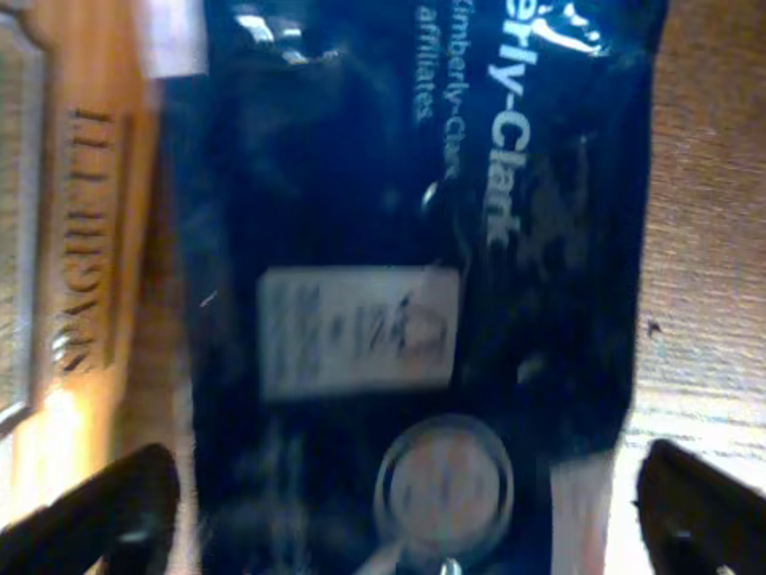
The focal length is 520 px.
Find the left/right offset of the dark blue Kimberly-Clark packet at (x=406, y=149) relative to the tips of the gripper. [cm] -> left: 0.1 centimetres
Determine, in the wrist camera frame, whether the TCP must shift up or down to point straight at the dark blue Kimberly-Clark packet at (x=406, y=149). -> up
